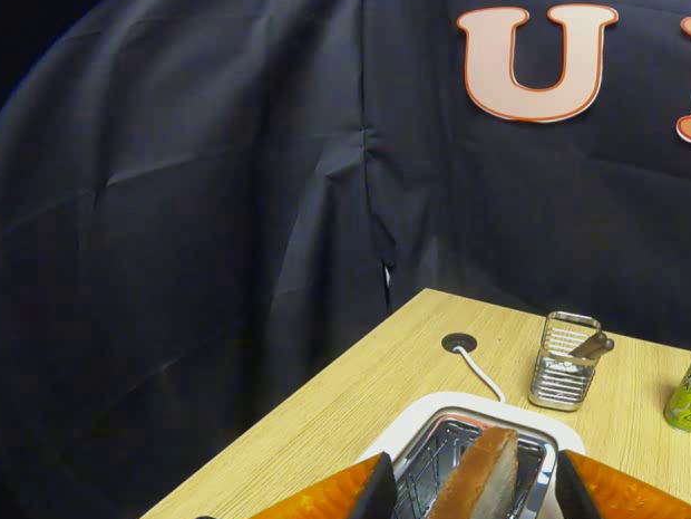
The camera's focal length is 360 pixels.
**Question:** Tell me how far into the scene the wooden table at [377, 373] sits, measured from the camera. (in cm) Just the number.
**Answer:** 47.9

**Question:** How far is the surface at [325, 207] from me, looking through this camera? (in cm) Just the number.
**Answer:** 81.8

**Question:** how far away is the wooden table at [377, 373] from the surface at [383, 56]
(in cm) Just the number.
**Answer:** 78.8

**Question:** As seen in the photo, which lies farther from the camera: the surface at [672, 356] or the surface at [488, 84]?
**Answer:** surface at [488, 84]

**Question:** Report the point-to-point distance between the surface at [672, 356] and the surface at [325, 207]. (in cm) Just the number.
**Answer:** 76.5

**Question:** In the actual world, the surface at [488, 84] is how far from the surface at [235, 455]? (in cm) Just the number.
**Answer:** 83.2

